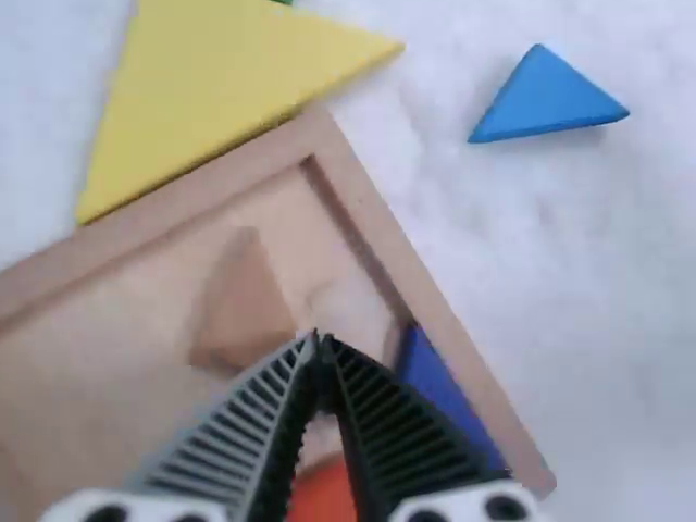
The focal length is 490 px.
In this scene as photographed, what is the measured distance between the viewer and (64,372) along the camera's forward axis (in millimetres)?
119

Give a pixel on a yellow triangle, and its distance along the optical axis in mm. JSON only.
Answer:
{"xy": [218, 87], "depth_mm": 124}

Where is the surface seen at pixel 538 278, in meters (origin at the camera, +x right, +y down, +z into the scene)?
(0.054, 0.005, 0.140)

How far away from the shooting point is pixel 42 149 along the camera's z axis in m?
0.125

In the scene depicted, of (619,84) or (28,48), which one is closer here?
(28,48)

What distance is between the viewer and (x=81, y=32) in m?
0.129

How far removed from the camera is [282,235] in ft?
0.424

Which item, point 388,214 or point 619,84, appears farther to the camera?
point 619,84

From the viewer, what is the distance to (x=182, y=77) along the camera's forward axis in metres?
0.123

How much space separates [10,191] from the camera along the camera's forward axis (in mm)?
123

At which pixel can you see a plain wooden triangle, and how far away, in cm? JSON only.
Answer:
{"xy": [235, 305], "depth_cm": 12.7}

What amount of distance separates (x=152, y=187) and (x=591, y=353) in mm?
127

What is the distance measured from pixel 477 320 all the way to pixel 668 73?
9.8 cm

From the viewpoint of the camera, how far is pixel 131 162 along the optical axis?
120mm

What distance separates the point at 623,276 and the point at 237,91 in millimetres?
120

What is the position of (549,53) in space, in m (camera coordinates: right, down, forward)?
(0.056, -0.057, 0.136)

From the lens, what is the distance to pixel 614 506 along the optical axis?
5.47 inches

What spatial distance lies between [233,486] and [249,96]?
3.55 inches

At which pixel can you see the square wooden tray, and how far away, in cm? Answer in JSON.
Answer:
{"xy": [365, 224], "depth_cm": 12.8}
